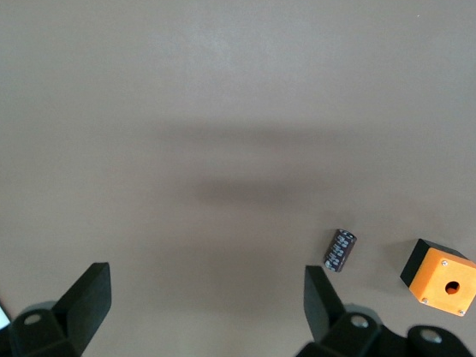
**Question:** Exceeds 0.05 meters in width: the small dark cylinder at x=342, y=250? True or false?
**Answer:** false

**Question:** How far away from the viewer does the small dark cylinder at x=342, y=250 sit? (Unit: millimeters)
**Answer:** 510 millimeters

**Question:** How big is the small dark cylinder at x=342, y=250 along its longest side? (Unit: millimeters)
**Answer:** 66 millimeters

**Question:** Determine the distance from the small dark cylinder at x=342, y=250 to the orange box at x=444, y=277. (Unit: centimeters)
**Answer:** 14.7 centimeters

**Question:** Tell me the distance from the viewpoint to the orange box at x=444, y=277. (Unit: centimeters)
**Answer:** 48.0 centimeters

